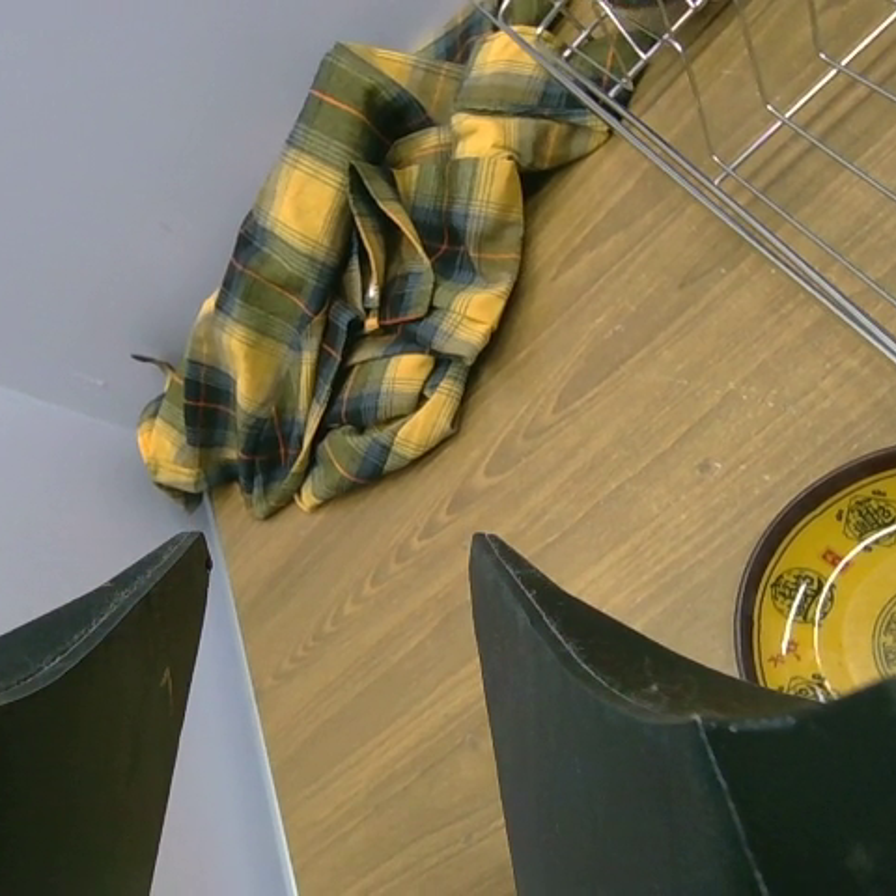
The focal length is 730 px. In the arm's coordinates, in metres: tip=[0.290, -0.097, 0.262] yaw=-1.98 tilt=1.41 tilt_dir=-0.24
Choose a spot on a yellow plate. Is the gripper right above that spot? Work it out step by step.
Yellow plate: pixel (870, 598)
Where the gripper would land: (774, 688)
Offset right in the image ≈ 0.045 m
Offset up in the image ≈ 0.028 m
Image right, in the arm's axes = (cos(yaw), sin(yaw)) = (cos(-1.98), sin(-1.98)) = (-0.398, -0.917)
Image up, in the arm's axes = (-sin(yaw), cos(yaw)) = (0.917, -0.398)
Move = offset right · image right + offset up · image up = 0.045 · (-0.398, -0.917) + 0.028 · (0.917, -0.398) = (0.008, -0.052) m
Target = tip + move = (0.290, -0.097) + (0.008, -0.052) = (0.298, -0.149) m
Distance to move = √(0.008² + (-0.052)²) = 0.053 m
Lined up (within 0.02 m)? 0.053 ≥ 0.02, so no
